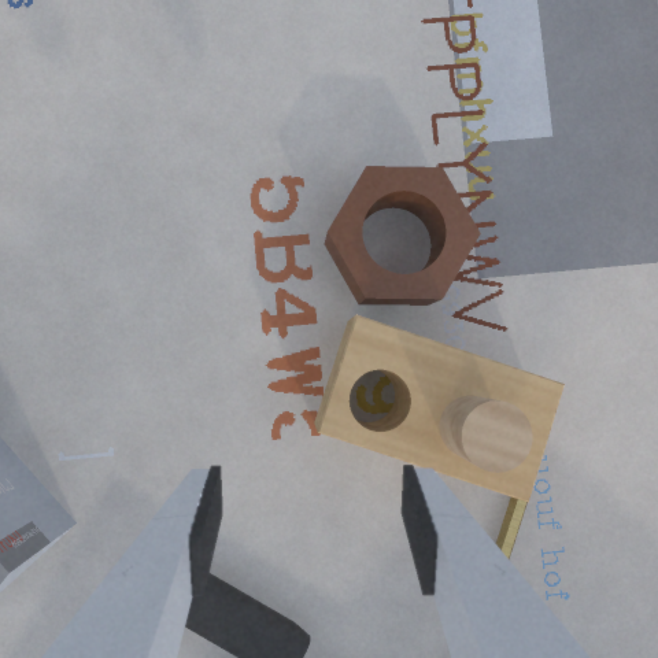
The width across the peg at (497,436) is 17 millimeters.
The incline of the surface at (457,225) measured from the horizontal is 0 deg.
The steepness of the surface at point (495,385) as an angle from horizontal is 0 deg.
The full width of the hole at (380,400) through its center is 17 millimeters.
